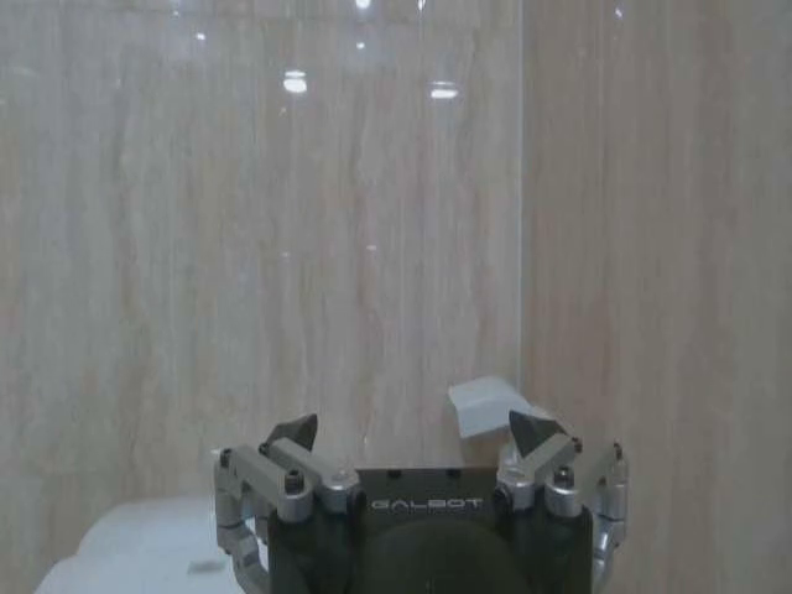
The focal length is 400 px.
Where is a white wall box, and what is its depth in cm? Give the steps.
Pixel: (485, 404)
Opposite edges: (488, 376), (503, 428)
Size in pixels = √((503 - 488)² + (428 - 376)²) = 54 px
Real size ≈ 8.9 cm
Depth = focal length × real size / size in pixels = 400 × 8.9 / 54 = 65.9 cm
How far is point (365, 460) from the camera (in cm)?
72.0
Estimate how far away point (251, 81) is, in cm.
69.2
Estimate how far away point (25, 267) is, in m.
0.670
